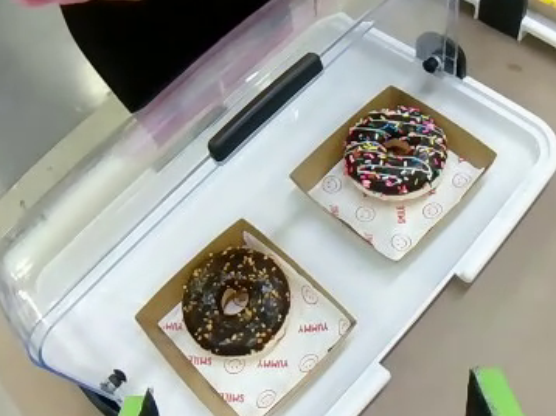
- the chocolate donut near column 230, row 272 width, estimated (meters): 0.092
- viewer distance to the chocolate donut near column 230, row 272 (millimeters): 467
